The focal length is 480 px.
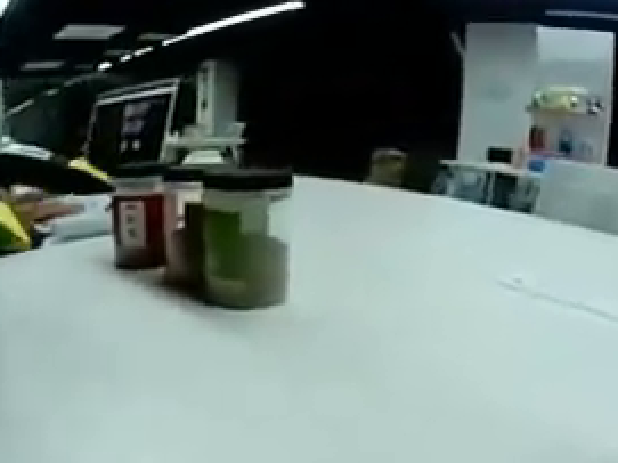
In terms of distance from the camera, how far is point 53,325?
0.38m

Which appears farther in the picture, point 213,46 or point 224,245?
point 213,46

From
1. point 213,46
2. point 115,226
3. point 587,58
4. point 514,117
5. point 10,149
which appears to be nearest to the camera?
point 10,149

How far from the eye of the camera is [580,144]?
11.235 ft

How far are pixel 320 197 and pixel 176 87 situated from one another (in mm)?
434

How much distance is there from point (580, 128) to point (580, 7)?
1647 millimetres

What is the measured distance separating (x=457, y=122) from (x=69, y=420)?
17.446 ft

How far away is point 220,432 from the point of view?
0.25 meters

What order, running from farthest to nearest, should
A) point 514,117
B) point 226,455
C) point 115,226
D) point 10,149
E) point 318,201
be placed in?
point 514,117 > point 318,201 > point 115,226 > point 10,149 > point 226,455

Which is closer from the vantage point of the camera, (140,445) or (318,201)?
(140,445)

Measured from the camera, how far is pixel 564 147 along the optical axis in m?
3.50

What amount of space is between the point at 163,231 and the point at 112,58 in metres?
6.17

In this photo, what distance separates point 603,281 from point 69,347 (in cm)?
63.4

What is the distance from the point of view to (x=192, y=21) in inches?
203.30

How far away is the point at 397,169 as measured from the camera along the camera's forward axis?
5564mm

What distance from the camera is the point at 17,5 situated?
12.958 ft

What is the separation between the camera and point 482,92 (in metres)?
4.91

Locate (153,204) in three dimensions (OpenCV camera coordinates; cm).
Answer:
(-17.5, -3.4, 52.8)

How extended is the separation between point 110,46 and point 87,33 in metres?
0.56

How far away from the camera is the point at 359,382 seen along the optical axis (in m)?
0.31

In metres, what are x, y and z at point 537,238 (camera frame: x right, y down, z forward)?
(0.418, 0.002, 0.820)

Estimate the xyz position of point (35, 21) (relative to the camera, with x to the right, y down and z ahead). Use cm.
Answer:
(-301.1, -244.0, 437.5)

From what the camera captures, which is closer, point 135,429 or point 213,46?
point 135,429
